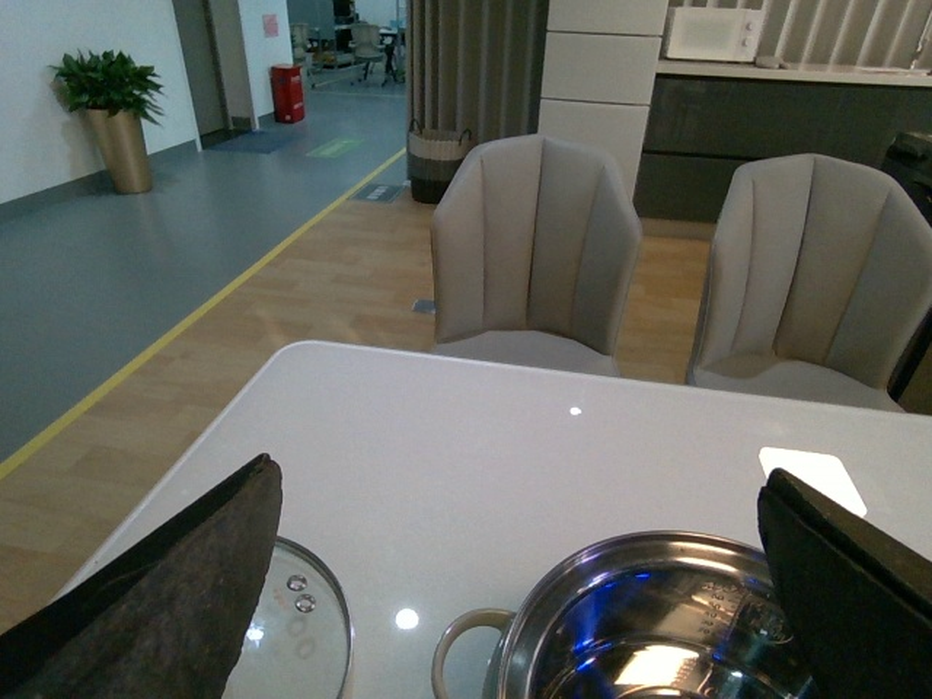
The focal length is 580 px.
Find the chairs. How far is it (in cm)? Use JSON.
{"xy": [532, 248], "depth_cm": 143.8}
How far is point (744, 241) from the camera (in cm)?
125.0
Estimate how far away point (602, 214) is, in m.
1.313
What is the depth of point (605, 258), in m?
1.322
